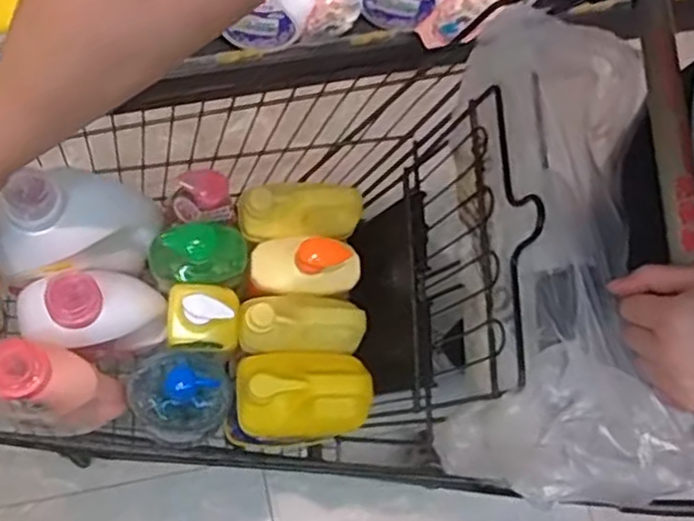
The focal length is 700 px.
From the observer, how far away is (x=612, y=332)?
1.931 ft

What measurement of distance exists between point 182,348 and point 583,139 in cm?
46.8

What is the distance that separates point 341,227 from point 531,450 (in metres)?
0.41

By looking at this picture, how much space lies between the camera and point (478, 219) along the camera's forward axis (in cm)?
67.4

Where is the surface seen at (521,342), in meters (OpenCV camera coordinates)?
(0.138, 0.069, 0.600)

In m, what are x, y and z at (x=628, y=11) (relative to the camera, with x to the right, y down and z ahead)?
(0.241, -0.217, 0.675)

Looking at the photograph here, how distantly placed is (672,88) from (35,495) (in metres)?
1.23

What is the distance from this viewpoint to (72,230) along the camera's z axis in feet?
2.31

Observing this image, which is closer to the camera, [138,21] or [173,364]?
[138,21]

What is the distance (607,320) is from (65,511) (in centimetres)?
110.0

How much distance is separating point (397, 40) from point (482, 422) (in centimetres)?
105.7

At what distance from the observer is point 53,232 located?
690mm

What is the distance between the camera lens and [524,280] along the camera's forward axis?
619 mm

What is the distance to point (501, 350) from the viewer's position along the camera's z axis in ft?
2.02

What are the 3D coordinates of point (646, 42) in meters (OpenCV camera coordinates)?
(0.255, -0.189, 0.674)

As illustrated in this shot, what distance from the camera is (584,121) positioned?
2.375 feet

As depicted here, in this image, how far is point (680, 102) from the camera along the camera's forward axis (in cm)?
65.9

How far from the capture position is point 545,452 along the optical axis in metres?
0.57

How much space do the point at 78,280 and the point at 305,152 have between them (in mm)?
338
